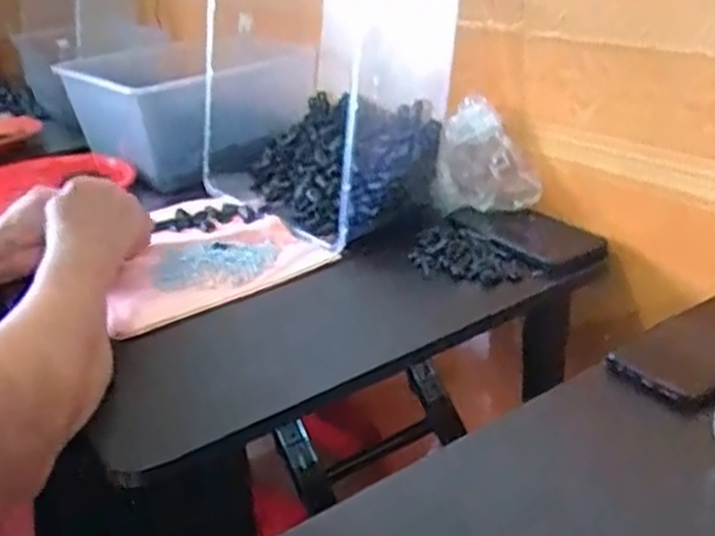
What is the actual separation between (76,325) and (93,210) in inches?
5.08

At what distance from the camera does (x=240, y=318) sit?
68.1 centimetres

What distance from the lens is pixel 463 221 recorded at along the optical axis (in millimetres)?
804

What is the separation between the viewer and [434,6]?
99.4 cm

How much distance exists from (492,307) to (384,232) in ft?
0.579

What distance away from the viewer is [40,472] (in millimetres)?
501

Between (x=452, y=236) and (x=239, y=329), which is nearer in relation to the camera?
(x=239, y=329)

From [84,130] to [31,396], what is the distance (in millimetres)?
784

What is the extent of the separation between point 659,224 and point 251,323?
0.391 meters

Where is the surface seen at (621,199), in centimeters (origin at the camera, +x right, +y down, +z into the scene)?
(25.3, -6.5, 72.1)

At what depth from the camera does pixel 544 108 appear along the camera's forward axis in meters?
0.768

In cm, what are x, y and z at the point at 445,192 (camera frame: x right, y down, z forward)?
(9.9, -8.5, 85.0)

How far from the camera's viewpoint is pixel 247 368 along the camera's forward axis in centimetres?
61.0

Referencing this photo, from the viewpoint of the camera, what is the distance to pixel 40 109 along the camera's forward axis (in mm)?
1532

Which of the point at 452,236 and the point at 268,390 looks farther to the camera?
the point at 452,236

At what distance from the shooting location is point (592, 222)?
2.449 ft

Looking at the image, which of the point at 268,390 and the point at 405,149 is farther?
the point at 405,149

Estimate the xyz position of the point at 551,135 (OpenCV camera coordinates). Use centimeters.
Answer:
(19.8, -13.6, 77.1)

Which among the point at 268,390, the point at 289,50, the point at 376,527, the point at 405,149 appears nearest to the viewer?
the point at 376,527

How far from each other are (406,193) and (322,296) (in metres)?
0.193

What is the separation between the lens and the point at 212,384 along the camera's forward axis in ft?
1.906

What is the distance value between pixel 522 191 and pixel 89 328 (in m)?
0.445

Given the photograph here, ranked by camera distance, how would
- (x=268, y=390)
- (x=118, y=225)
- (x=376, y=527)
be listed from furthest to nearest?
(x=118, y=225), (x=268, y=390), (x=376, y=527)
